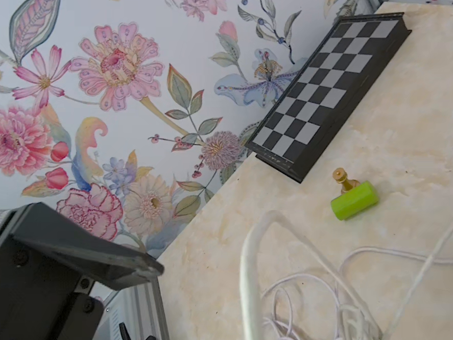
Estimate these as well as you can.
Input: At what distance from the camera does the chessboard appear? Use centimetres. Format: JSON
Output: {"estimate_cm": 59.8}
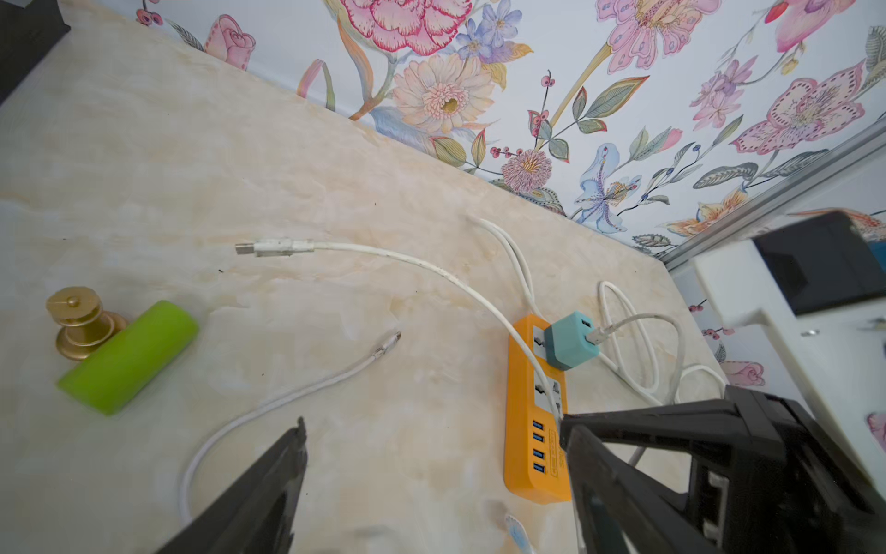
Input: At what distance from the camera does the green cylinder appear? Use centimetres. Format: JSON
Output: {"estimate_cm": 16.5}
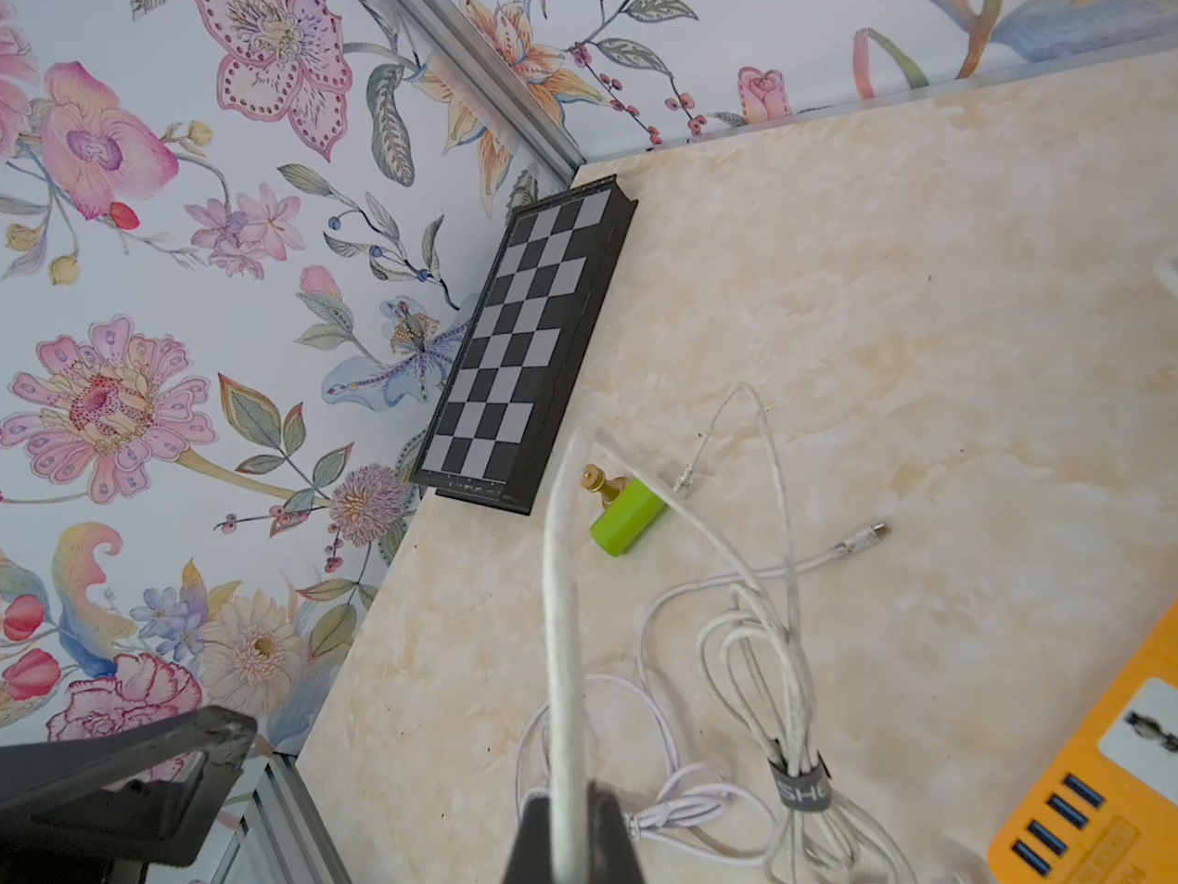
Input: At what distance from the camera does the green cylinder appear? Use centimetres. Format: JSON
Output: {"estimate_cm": 44.9}
